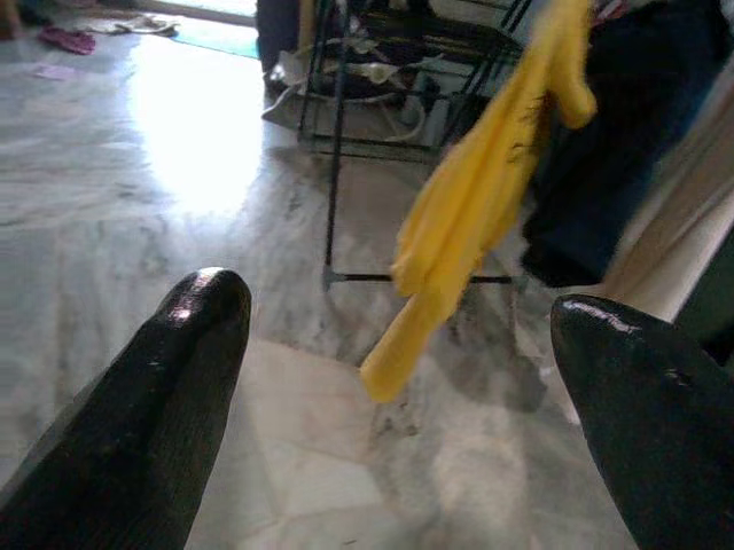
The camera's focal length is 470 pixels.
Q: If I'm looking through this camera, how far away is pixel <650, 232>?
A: 24.8 in.
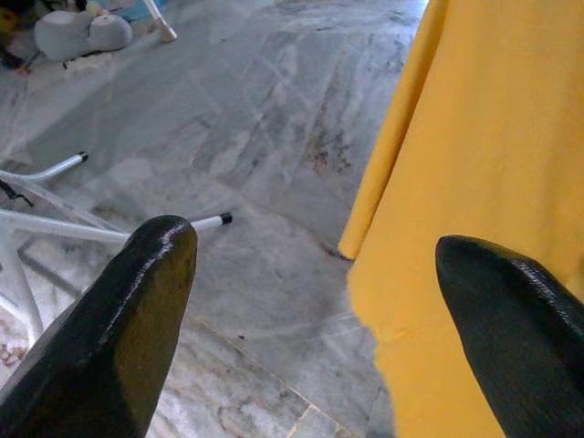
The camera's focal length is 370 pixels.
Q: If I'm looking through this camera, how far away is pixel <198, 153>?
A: 42.7 in.
